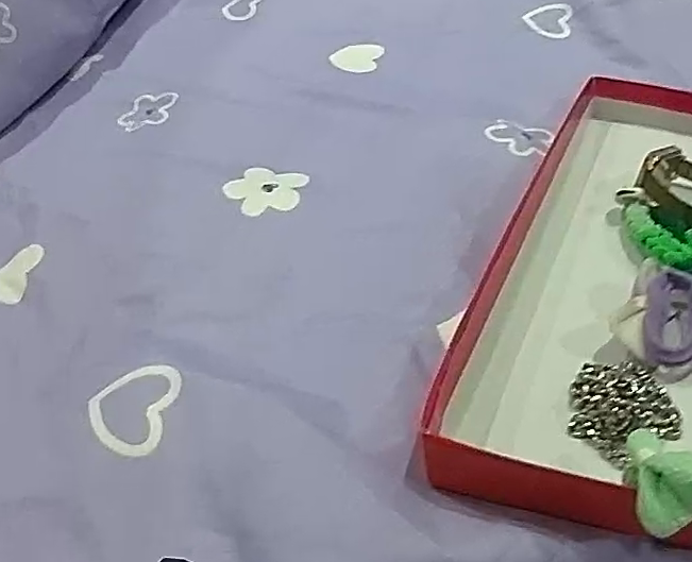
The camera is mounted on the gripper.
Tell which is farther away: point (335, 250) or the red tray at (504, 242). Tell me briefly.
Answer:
Farther: point (335, 250)
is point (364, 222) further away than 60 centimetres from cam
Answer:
No
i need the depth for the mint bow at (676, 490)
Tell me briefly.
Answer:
Around 14.5 centimetres.
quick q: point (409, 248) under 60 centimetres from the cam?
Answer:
Yes
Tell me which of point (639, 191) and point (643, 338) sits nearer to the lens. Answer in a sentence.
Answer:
Point (643, 338) is nearer the lens.
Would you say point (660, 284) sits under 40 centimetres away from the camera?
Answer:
Yes
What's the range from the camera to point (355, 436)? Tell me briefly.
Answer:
Around 21.5 centimetres.
